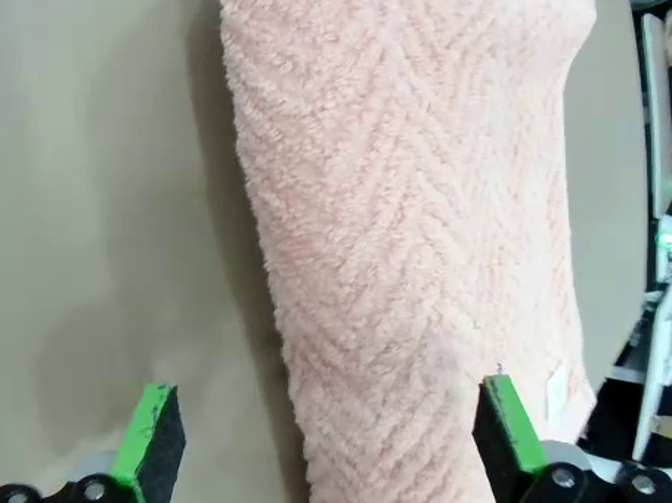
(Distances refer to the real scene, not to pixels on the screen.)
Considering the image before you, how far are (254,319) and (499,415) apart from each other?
0.091 metres

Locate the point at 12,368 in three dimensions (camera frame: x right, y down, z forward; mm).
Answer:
(-84, 31, 120)

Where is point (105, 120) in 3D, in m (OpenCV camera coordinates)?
(-0.063, -0.036, 0.135)

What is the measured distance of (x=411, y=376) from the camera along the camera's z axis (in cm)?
15.1

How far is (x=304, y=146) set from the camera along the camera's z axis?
5.12 inches

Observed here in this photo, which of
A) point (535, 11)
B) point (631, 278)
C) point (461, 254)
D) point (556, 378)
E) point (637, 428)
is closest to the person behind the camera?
point (461, 254)

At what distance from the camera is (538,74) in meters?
0.206

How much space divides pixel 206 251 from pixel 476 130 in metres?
0.094

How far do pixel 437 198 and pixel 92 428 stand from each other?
0.393ft

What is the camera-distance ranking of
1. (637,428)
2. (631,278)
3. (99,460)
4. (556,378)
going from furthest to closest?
(637,428), (631,278), (556,378), (99,460)

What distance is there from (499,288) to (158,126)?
0.125 m

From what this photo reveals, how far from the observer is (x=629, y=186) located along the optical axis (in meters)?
0.590

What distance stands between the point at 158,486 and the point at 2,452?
0.151ft

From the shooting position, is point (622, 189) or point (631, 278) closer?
point (622, 189)

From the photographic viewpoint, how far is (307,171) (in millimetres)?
132

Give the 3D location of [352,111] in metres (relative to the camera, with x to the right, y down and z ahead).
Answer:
(0.004, -0.035, 0.131)

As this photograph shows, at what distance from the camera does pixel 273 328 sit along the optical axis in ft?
0.615

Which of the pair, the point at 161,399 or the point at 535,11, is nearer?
the point at 161,399

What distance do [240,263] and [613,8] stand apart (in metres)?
0.583

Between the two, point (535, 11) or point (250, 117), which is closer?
point (250, 117)

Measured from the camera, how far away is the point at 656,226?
145.2cm

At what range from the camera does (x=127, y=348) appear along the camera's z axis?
0.480ft

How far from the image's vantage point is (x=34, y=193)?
4.83 inches
